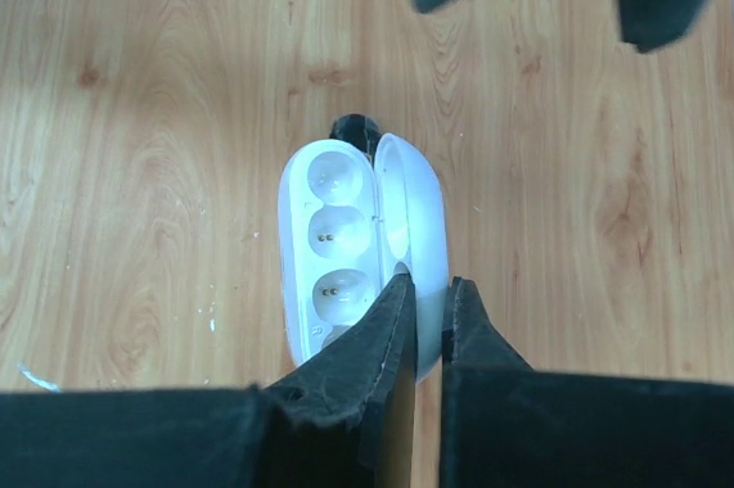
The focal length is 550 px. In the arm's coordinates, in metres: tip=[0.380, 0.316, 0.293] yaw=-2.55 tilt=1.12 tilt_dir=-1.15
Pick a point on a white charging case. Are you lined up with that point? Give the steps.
White charging case: at (359, 206)
Where the gripper would land if lowered vertically: (314, 329)
Offset right in the picture: about -0.018 m, ignoring height (the point only appears right of the landing spot because of the viewpoint)
Offset up in the picture: about 0.023 m
Picture right, in the arm's axes = (cos(yaw), sin(yaw)) = (cos(-2.55), sin(-2.55)) = (-0.830, -0.558)
Picture up, in the arm's axes = (-sin(yaw), cos(yaw)) = (0.558, -0.830)
Move = offset right * picture right + offset up * picture up = -0.018 * (-0.830, -0.558) + 0.023 * (0.558, -0.830) = (0.028, -0.009) m
Target = tip + move = (0.380, 0.316) + (0.028, -0.009) = (0.408, 0.307) m
Distance to move = sqrt(0.028^2 + (-0.009)^2) = 0.029 m
Lined up (within 0.02 m)? 0.029 >= 0.02, so no
